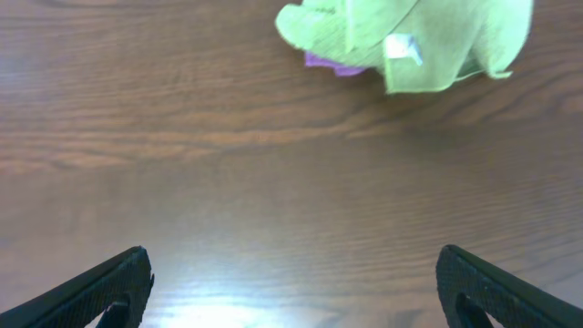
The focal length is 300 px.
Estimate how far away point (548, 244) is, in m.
0.287
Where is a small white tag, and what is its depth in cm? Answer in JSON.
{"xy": [402, 48], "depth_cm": 28.2}
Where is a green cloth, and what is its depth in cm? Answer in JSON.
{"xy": [468, 33], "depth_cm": 27.0}
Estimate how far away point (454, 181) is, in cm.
30.5
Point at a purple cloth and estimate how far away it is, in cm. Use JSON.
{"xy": [314, 62], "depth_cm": 32.6}
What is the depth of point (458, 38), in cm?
27.2
